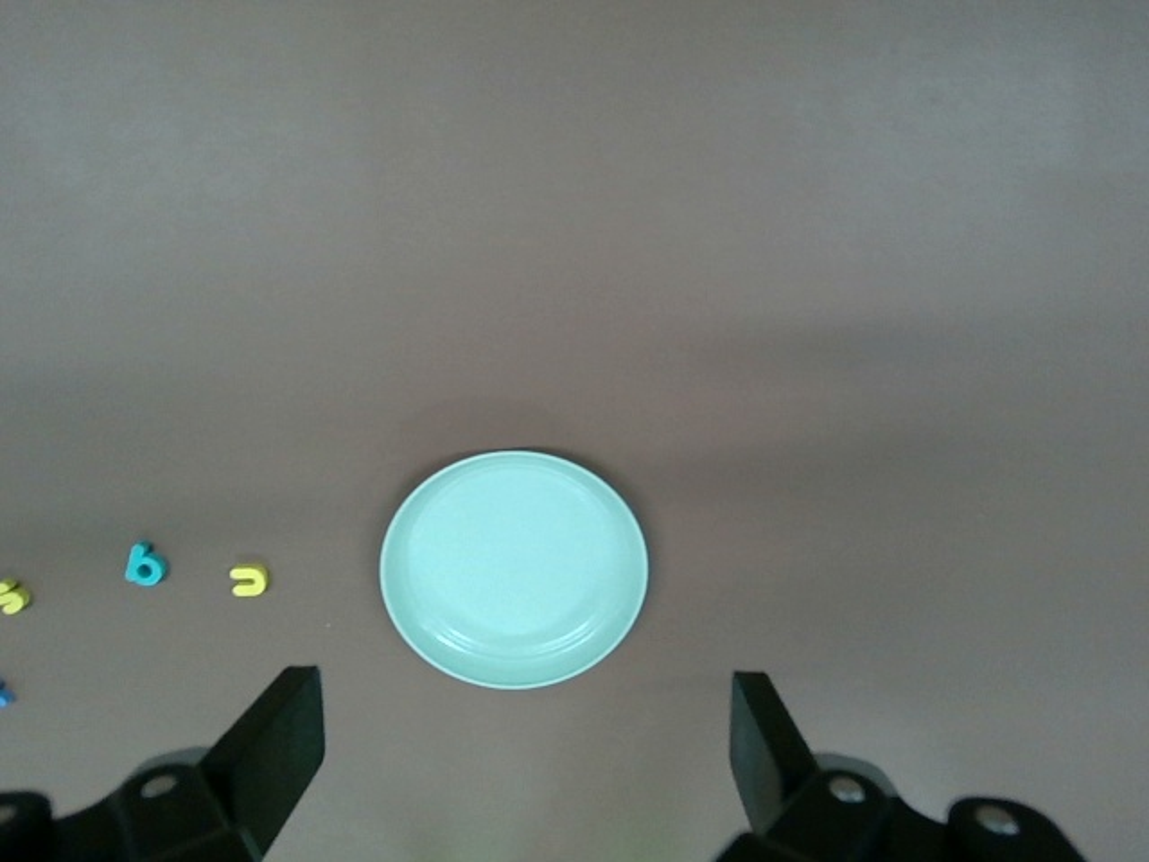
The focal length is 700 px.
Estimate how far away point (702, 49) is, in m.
0.44
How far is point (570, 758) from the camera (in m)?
0.60
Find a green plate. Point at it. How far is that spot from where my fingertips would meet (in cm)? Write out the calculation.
Where the fingertips would meet: at (533, 686), depth ≈ 16.4 cm
Green plate: at (516, 566), depth ≈ 53.7 cm
Forward = object depth - fingertip depth = 53.7 - 16.4 = 37.3 cm
Right of the fingertips ≈ -3.8 cm
Down from the fingertips ≈ 4.3 cm
Distance = √(forward² + right² + down²) = √(37.3² + (-3.8)² + 4.3²) = 37.7 cm
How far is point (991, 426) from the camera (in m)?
0.53
